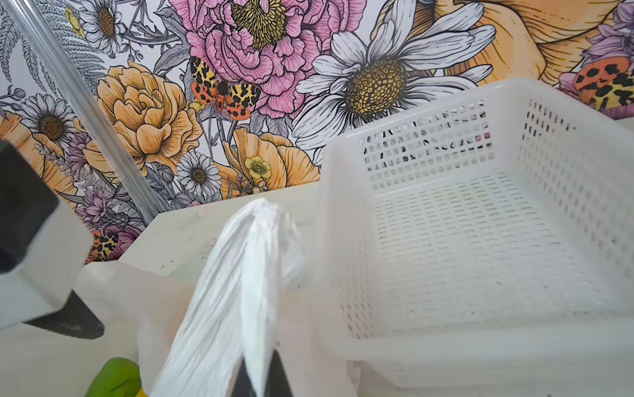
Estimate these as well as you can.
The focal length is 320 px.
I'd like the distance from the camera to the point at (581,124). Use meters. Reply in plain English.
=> It's roughly 0.342 m from the lens.
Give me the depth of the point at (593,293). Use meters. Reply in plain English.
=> About 0.321 m.
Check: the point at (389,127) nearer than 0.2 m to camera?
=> No
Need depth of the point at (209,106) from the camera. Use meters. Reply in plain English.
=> It's roughly 0.646 m from the lens.
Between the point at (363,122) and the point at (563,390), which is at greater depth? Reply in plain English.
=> The point at (363,122) is the more distant one.
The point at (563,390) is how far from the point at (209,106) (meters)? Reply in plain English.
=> Roughly 0.628 m in a straight line.
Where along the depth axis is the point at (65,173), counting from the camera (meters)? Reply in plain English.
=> Somewhere near 0.637 m.
